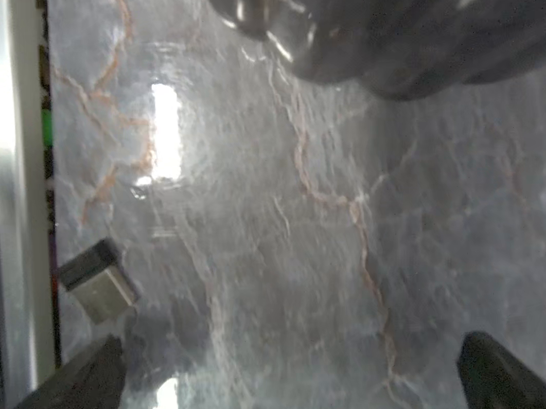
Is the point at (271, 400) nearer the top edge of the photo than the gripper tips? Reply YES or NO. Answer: NO
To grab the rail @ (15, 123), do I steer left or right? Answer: left
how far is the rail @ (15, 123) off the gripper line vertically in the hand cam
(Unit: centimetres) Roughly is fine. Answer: 5 up
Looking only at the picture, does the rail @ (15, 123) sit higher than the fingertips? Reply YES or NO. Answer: YES
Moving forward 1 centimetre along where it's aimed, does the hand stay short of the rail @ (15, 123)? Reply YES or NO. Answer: YES
